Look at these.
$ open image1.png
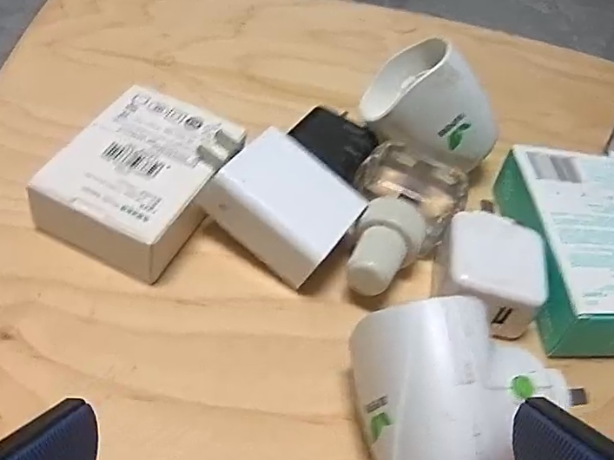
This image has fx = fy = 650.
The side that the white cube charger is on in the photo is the right.
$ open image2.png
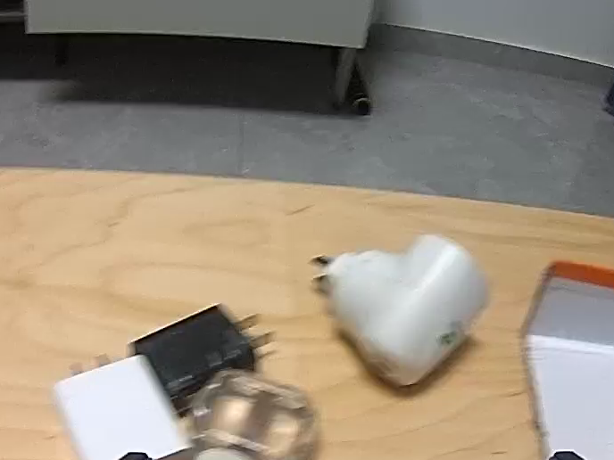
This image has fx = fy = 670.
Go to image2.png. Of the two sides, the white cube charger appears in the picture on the left.
